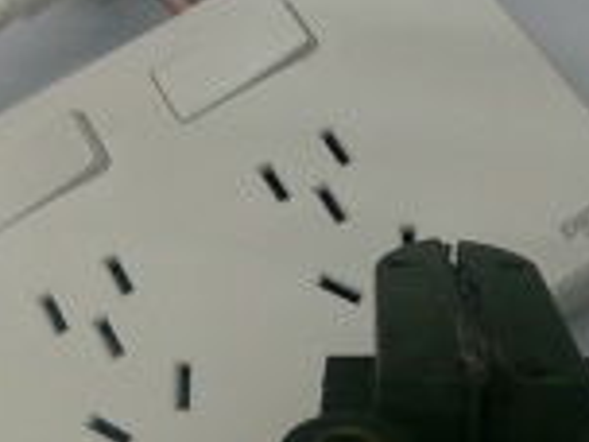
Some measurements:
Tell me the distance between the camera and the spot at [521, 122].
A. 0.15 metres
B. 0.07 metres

A

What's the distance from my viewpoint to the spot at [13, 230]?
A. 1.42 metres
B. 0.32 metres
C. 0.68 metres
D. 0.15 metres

D

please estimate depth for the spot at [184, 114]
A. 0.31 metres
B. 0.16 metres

B

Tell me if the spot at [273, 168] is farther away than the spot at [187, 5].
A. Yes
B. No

B

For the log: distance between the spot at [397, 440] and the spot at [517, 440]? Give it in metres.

0.01 metres.

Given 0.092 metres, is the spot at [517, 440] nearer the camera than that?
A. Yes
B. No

A

